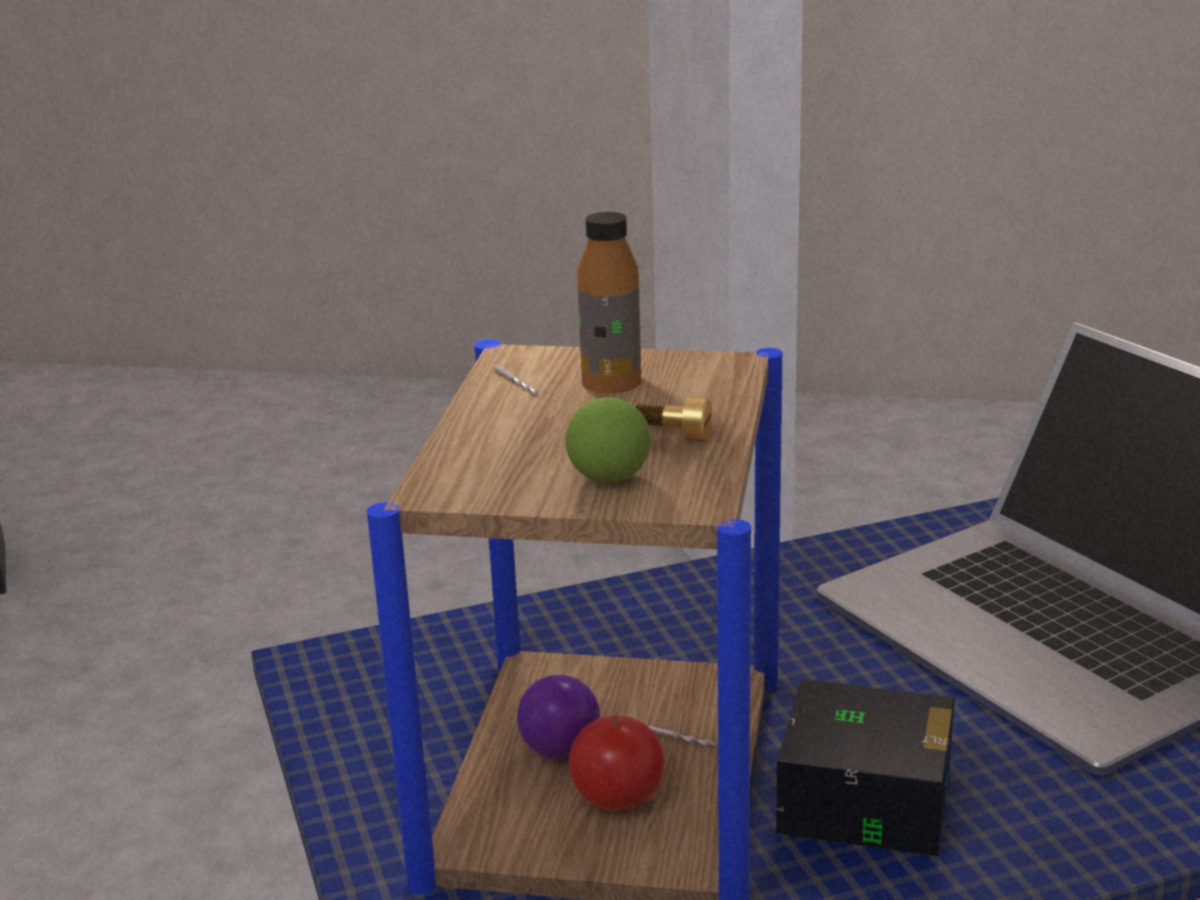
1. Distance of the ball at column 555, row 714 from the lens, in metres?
About 1.24 metres.
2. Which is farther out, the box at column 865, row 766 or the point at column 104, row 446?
The point at column 104, row 446.
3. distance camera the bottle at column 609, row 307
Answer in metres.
About 1.18 metres.
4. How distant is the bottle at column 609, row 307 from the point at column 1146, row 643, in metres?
About 0.60 metres.
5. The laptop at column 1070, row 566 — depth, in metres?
About 1.54 metres.
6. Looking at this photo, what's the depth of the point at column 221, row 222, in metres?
About 4.04 metres.
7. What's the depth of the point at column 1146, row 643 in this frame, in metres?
About 1.41 metres.
